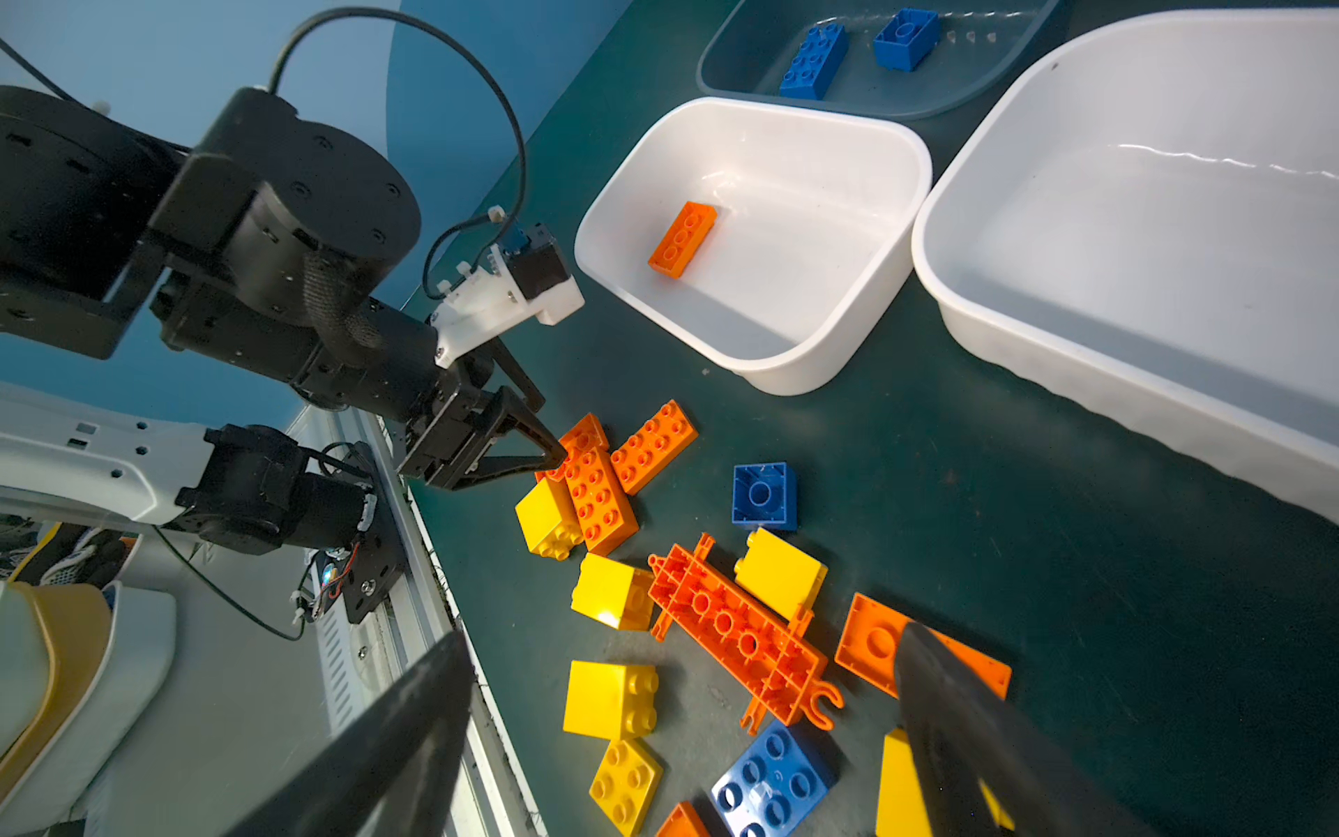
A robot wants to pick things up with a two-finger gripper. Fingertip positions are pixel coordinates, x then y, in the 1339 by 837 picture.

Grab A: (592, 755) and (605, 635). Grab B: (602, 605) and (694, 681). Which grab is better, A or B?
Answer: A

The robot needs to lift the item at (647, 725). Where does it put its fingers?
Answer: [[581, 657], [675, 736]]

